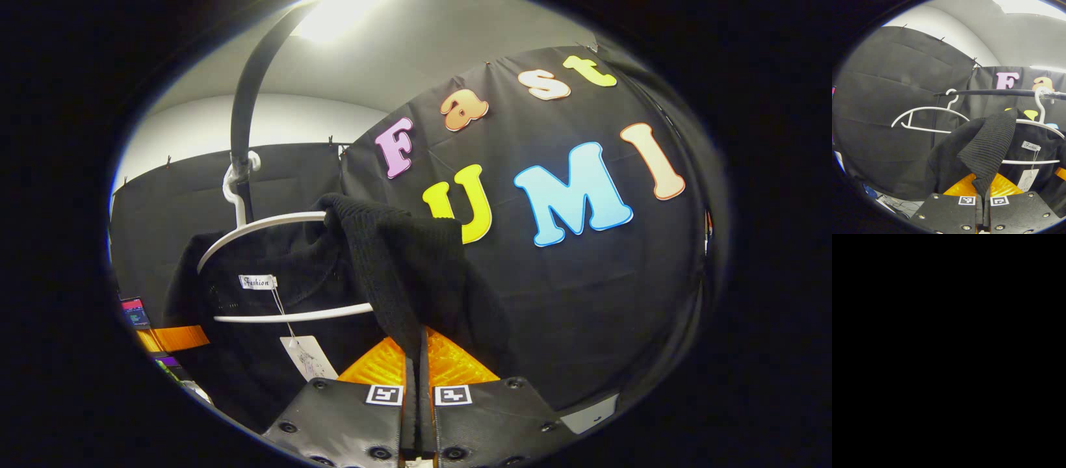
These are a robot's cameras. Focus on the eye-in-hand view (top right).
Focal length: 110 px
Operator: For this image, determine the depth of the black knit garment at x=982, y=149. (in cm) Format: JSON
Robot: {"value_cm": 9.3}
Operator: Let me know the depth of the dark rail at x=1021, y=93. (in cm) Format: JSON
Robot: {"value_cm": 19.8}
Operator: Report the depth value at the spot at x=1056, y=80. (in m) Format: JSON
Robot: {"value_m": 0.565}
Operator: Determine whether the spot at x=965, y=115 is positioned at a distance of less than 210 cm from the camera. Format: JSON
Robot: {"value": true}
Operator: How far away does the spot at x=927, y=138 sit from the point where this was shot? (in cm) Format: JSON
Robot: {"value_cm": 99.3}
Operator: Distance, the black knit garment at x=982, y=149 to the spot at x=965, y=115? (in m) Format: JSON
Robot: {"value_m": 1.163}
